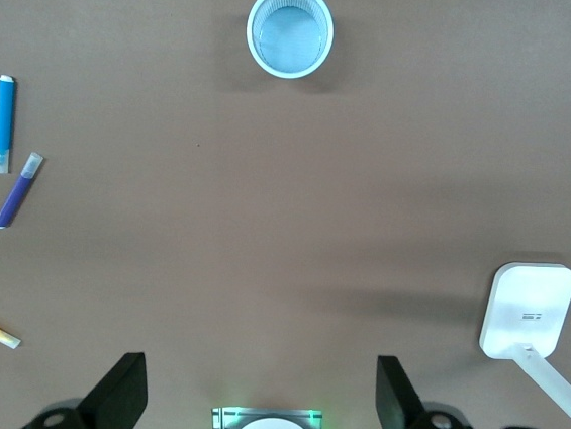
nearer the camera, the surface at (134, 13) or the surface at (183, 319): the surface at (134, 13)
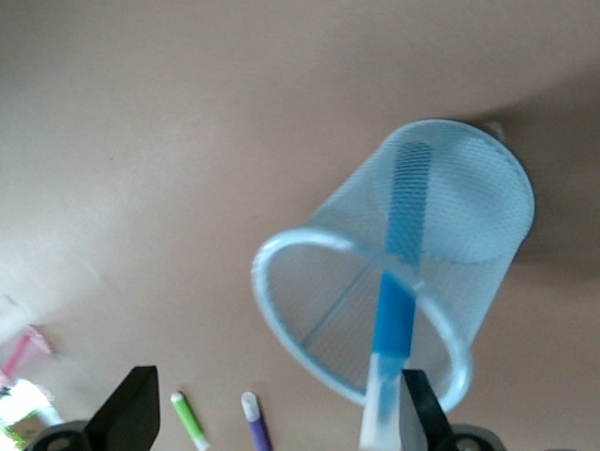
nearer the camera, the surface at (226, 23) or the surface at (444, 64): the surface at (444, 64)
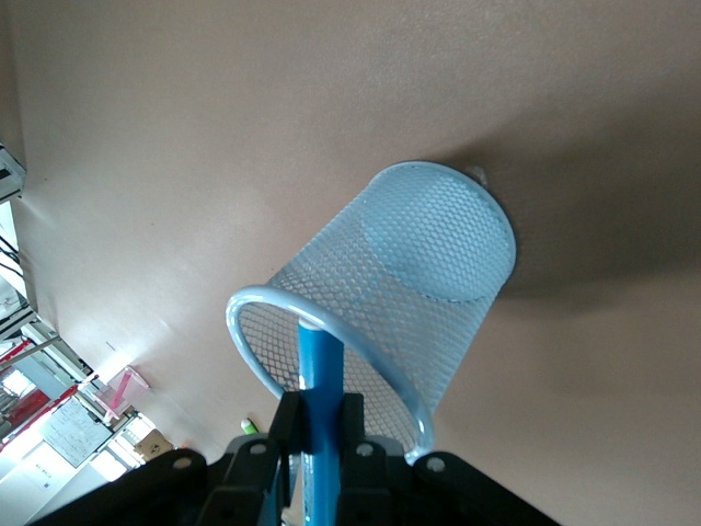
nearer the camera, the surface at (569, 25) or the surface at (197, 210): the surface at (569, 25)
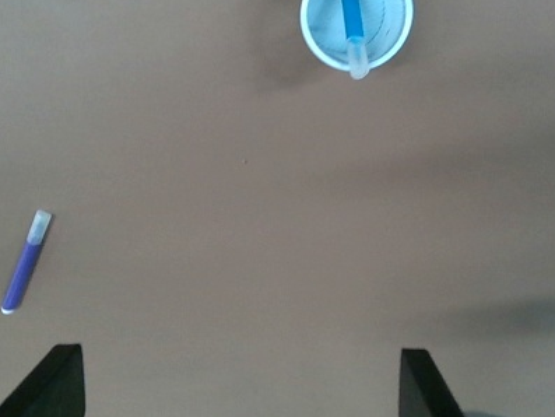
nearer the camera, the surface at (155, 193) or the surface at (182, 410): the surface at (155, 193)
